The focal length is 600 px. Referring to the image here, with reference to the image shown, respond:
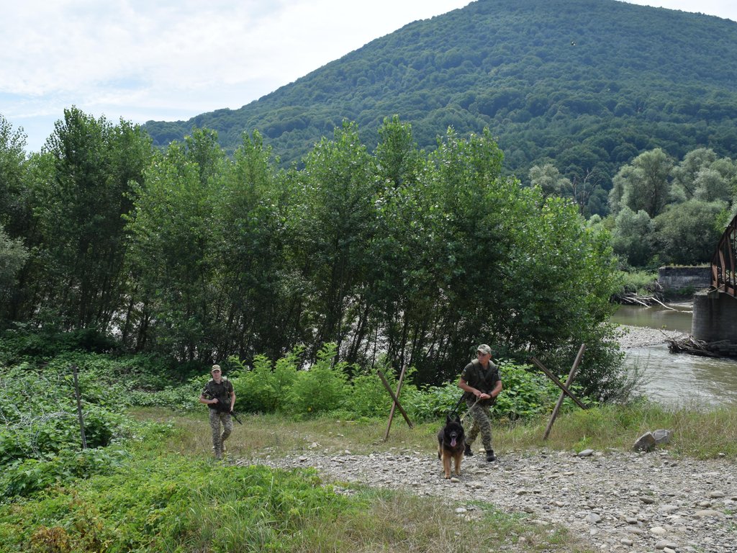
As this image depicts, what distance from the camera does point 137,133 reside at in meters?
30.1

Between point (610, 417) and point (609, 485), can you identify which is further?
point (610, 417)

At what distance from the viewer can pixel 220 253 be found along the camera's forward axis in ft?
81.0

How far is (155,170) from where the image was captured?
26.1m

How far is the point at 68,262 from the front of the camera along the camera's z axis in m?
29.1

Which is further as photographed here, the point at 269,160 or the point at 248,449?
the point at 269,160

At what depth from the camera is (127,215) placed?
2666 centimetres

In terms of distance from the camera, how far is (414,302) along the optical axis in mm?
23264

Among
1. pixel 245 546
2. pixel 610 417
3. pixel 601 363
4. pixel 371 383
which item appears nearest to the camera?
pixel 245 546

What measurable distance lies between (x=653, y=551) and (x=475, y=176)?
17137 mm

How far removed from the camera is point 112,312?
31.5 meters

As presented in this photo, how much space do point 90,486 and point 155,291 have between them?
700 inches

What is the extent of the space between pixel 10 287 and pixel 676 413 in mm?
27733

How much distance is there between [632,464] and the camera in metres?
9.63

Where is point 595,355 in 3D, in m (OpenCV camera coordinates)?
(7.98, 2.77, 21.33)

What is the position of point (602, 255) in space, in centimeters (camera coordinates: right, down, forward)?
(975, -89, 2536)

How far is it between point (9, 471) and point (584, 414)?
418 inches

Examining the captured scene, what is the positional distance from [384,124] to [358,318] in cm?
833

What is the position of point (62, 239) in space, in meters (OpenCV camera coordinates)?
(-15.22, -1.85, 29.25)

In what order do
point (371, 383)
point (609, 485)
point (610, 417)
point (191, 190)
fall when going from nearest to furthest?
point (609, 485) → point (610, 417) → point (371, 383) → point (191, 190)

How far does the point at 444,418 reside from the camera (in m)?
14.9

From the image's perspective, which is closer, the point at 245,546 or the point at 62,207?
the point at 245,546

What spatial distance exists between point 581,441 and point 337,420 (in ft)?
22.4
